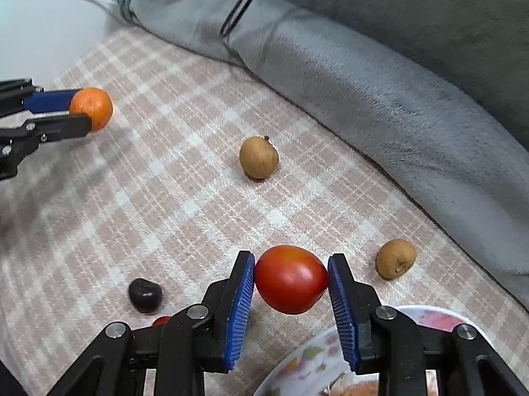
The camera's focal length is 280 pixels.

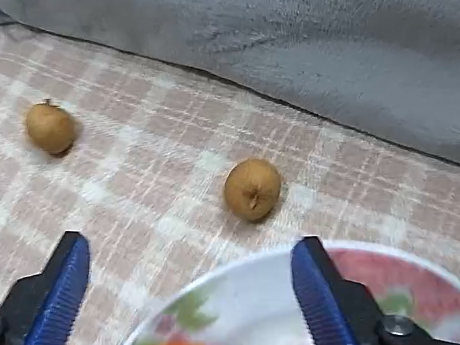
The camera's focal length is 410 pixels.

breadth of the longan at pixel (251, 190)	2.6 centimeters
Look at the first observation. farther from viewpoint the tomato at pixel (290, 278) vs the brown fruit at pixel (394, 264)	The brown fruit
